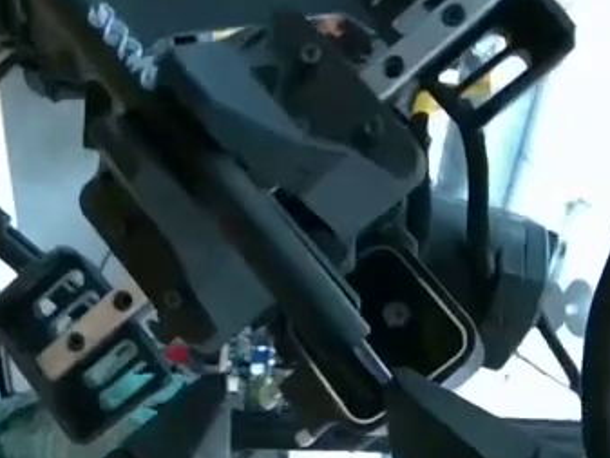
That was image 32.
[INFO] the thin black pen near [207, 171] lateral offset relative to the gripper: 19 mm to the left
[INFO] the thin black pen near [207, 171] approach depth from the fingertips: 22 mm
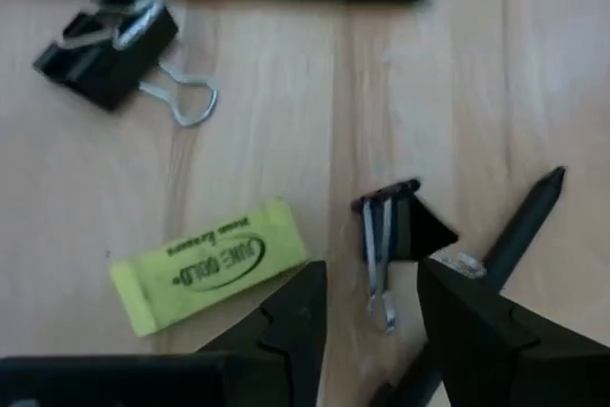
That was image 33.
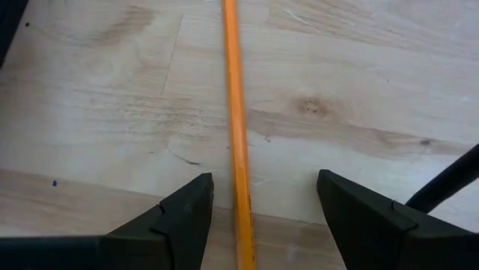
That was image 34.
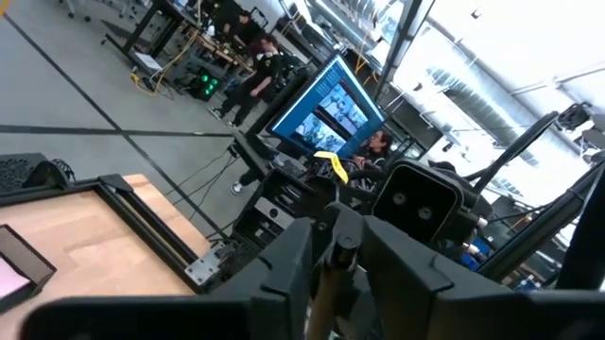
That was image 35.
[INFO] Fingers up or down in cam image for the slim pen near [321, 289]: Down
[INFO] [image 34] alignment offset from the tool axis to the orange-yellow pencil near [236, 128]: 12 mm to the left; 23 mm up
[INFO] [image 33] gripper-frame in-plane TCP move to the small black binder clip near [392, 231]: 5 mm to the right; 16 mm up
